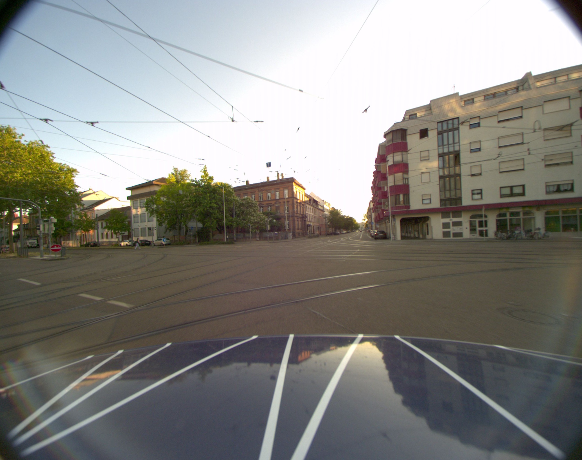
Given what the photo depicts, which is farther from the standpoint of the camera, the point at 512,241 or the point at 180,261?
the point at 512,241

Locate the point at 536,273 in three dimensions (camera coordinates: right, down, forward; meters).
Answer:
(7.97, 1.33, 6.67)

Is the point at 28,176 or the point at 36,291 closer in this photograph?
the point at 36,291

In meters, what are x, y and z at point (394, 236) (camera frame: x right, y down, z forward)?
(14.48, 0.59, 28.80)

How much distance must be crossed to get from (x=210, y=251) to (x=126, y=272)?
10.5 meters

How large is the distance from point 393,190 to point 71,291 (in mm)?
29677

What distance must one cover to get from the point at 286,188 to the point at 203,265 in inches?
1831

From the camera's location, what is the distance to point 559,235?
2078 cm

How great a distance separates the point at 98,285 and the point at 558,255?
790 inches

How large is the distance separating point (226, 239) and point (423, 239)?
29.5 metres

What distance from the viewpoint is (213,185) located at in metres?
37.8

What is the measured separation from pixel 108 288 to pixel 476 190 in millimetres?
33079

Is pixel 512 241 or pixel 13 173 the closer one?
pixel 512 241

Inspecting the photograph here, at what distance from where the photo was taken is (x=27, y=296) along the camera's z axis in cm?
651

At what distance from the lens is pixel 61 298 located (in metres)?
6.05

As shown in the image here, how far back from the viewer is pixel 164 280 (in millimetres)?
7831

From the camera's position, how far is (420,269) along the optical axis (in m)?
8.03

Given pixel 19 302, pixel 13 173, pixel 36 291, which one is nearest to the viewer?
pixel 19 302

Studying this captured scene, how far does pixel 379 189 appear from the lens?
38.8 metres

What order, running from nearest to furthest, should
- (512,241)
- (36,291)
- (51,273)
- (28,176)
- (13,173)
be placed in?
(36,291) → (51,273) → (512,241) → (13,173) → (28,176)

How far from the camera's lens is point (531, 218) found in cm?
2199

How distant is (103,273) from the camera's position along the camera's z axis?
10.3 meters

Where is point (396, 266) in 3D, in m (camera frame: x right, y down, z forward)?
(4.54, 1.46, 8.86)
